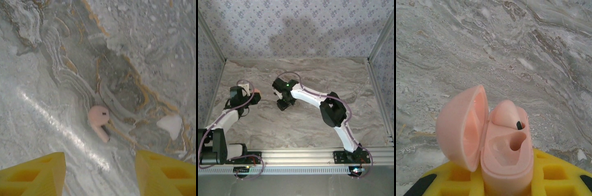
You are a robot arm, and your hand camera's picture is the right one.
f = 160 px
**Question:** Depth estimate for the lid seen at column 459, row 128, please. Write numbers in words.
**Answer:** Two inches

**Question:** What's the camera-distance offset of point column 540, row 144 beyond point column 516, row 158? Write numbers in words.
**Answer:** Seven inches

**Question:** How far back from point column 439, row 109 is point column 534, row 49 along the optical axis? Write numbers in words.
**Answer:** Four inches

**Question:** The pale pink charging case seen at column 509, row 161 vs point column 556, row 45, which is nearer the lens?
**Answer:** The pale pink charging case seen at column 509, row 161

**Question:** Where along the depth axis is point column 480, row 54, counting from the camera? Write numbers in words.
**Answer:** Nine inches

